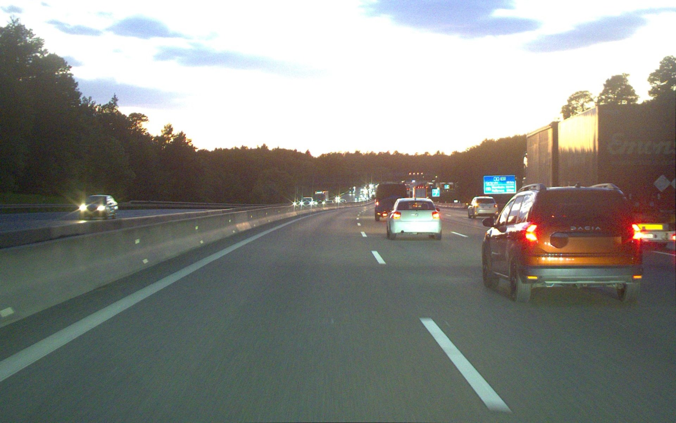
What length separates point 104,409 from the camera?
27.9 feet

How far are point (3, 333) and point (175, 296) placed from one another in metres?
4.99

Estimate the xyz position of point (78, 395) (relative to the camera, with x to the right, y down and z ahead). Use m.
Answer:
(-1.95, 1.42, 9.15)

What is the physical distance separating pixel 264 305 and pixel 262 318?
1792 millimetres

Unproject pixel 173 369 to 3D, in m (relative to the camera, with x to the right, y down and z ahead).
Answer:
(-1.44, 1.42, 10.67)

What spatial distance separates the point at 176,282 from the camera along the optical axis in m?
20.4

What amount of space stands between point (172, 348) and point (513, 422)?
186 inches

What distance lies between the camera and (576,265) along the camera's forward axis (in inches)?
582

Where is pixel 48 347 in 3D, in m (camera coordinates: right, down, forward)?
(-2.85, 1.37, 11.94)

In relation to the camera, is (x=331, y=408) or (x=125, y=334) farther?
(x=125, y=334)

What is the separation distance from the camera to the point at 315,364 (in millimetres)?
10974

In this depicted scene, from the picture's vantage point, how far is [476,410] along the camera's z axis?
28.4 feet

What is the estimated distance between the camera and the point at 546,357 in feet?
37.7

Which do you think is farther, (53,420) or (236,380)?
(236,380)

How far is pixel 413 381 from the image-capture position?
9.94 meters

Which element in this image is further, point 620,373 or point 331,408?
point 620,373

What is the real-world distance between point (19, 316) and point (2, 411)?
17.8 feet

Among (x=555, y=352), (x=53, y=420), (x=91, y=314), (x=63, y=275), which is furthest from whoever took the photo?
(x=63, y=275)

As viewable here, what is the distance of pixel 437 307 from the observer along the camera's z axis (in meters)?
16.6

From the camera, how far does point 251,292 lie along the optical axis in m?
18.8

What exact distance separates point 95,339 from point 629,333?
19.1ft

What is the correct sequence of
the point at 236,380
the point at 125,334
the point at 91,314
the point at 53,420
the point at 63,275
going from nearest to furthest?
1. the point at 53,420
2. the point at 236,380
3. the point at 125,334
4. the point at 91,314
5. the point at 63,275

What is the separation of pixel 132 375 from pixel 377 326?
14.2ft
